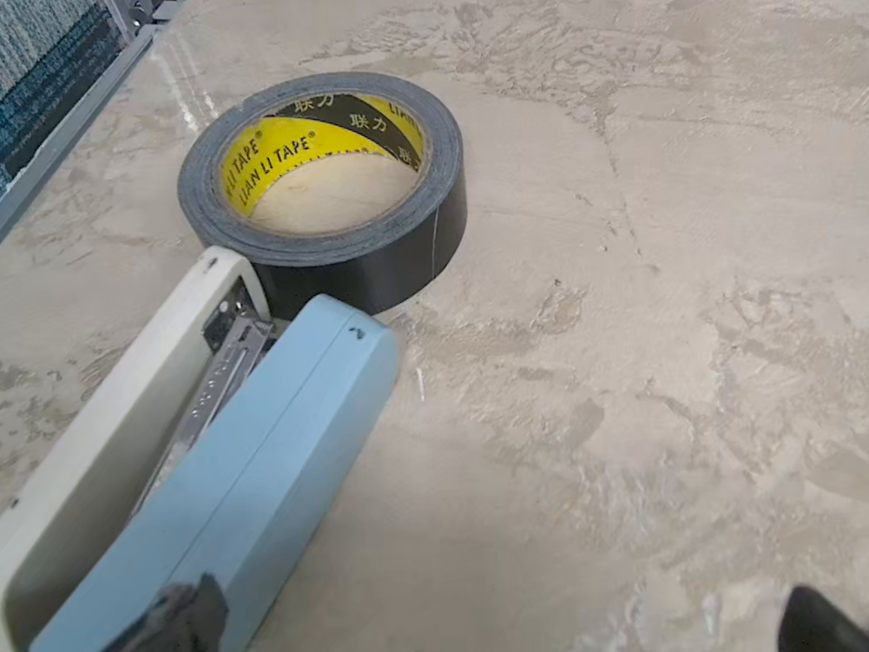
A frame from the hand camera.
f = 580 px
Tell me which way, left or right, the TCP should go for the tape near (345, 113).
left
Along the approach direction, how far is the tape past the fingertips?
~19.5 centimeters
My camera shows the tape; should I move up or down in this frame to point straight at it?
up
